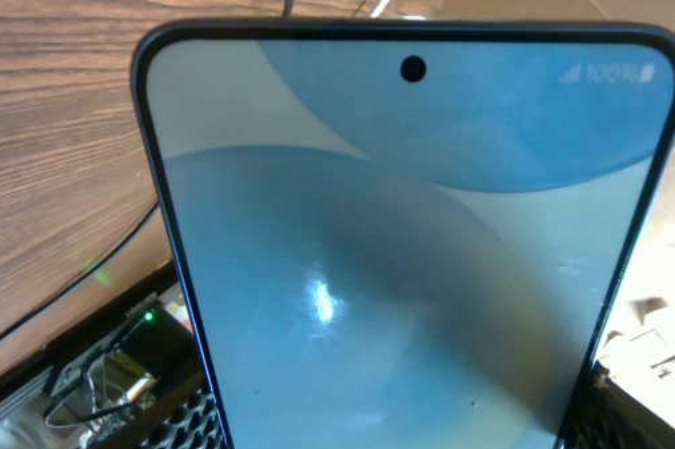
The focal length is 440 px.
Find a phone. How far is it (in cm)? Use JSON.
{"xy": [407, 165], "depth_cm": 6.7}
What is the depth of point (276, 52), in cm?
5.9
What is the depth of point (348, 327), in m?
0.081
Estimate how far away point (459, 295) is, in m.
0.077
